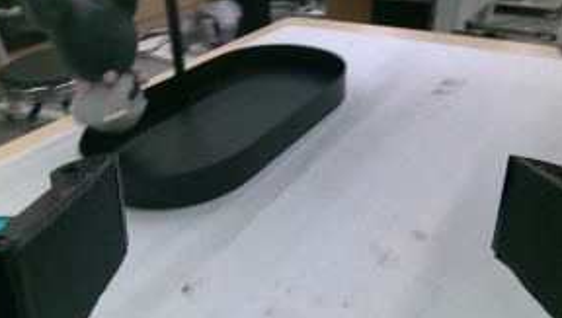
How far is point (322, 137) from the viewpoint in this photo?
37.7cm

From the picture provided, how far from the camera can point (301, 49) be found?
1.638ft

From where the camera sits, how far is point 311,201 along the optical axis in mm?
301

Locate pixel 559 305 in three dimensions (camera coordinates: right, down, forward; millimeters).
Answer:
(51, 27, 80)

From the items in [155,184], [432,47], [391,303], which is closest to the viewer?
[391,303]

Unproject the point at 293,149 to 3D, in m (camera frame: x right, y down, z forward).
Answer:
(0.010, -0.008, 0.361)

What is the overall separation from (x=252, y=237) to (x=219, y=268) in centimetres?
3.2

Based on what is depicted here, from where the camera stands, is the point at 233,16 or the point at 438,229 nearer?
the point at 438,229

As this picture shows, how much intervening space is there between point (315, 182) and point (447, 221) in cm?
9.5

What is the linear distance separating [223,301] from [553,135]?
0.309 meters

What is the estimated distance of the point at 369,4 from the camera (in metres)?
2.240

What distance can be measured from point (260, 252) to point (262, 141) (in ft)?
0.313

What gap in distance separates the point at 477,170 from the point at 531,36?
2634 millimetres

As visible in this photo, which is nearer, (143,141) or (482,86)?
(143,141)

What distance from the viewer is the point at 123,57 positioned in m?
0.306

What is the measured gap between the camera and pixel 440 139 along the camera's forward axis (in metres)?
0.366

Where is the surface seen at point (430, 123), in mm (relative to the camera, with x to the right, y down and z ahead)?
(135, -32, 389)

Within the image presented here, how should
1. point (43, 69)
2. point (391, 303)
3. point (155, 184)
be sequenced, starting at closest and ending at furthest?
point (391, 303) → point (155, 184) → point (43, 69)

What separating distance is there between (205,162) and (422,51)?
353 mm

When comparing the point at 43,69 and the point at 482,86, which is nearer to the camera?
the point at 482,86

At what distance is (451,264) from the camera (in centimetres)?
24.8

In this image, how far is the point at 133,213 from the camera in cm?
29.7

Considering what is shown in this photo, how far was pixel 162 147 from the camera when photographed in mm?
371
